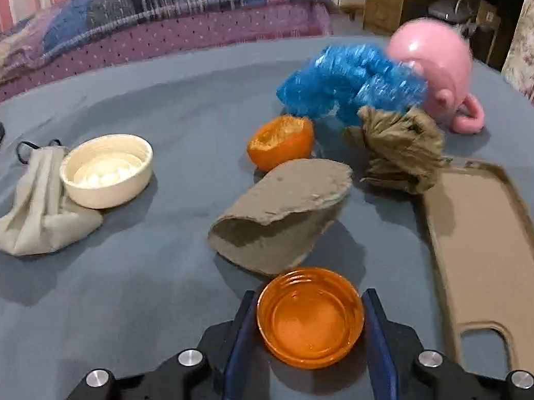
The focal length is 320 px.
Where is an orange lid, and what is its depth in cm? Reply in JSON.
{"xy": [310, 324], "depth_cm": 11.6}
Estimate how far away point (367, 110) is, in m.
0.159
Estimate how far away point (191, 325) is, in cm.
12.3
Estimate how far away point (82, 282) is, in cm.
13.0
